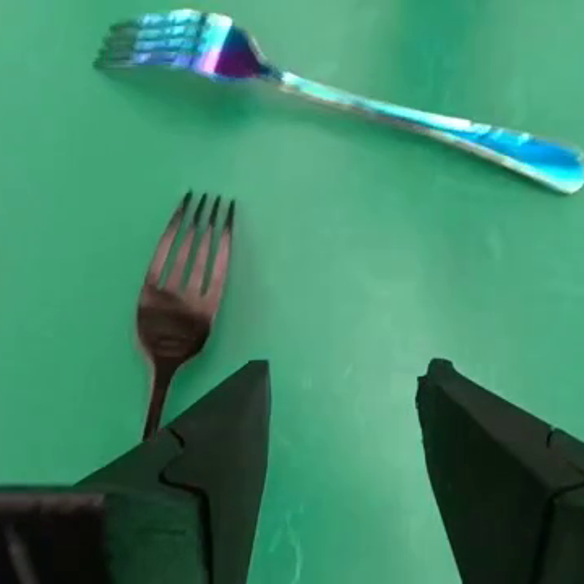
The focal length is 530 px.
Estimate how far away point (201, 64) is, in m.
0.20
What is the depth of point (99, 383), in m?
0.18
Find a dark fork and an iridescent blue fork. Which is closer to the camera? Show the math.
Dark fork: pixel (177, 309), depth ≈ 17.7 cm
Iridescent blue fork: pixel (180, 39), depth ≈ 20.5 cm
Comparison: 17.7 < 20.5
Closer: dark fork
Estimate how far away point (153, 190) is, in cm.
20.1
